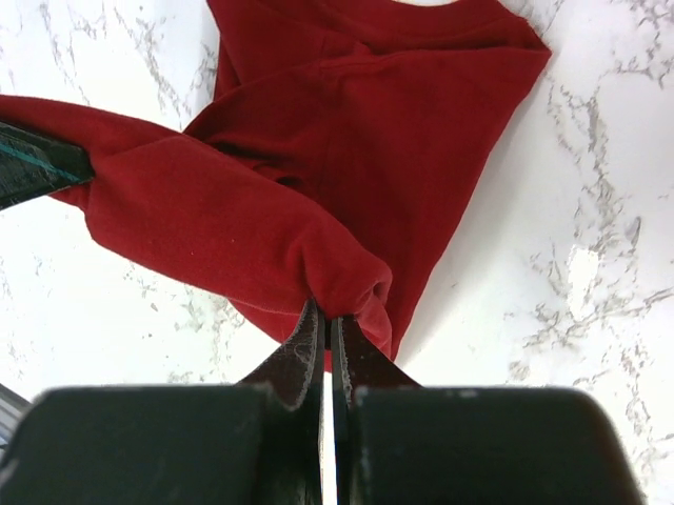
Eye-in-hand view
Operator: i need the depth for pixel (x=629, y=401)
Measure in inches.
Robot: 9.4 in
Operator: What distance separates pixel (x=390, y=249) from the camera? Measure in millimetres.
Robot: 263 mm
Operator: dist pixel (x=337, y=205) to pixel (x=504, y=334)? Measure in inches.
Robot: 5.3 in
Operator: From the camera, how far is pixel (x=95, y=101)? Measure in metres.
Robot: 0.377 m
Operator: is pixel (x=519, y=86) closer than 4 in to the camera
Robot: no
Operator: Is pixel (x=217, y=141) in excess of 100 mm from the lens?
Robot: yes
